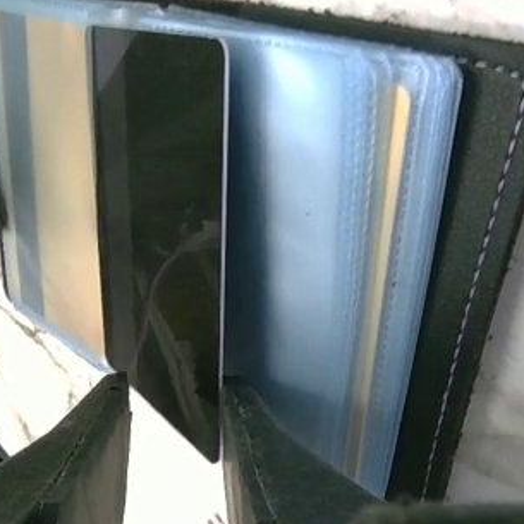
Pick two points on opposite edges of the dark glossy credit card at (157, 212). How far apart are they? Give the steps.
Physical size: about 8.6 cm
Opposite edges: (155, 407), (160, 34)
Size in pixels = sqrt((160 - 155)^2 + (407 - 34)^2) = 373 px
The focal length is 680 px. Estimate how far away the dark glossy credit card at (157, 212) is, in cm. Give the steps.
Distance = focal length * physical size / size in pixels = 680 * 8.6 / 373 = 15.7 cm
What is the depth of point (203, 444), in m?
0.158
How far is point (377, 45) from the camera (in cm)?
10.7
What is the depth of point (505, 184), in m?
0.097
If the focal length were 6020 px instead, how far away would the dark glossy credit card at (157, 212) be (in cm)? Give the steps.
Distance = focal length * physical size / size in pixels = 6020 * 8.6 / 373 = 138.8 cm
